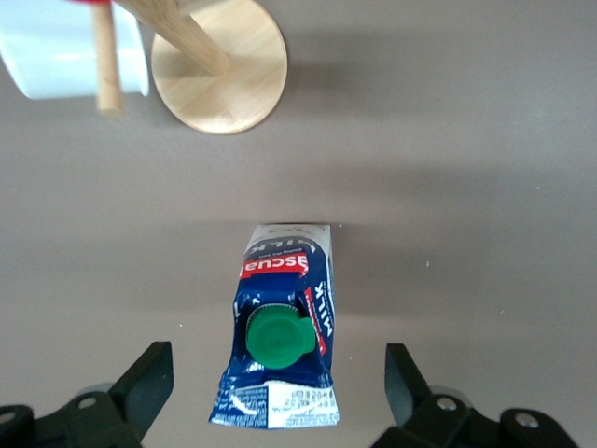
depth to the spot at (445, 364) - 0.402 m.
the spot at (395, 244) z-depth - 0.373 m.
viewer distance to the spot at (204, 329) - 0.401 m.
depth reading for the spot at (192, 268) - 0.385 m.
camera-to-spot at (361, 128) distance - 0.349 m.
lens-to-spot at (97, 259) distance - 0.386 m.
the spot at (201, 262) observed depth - 0.384 m.
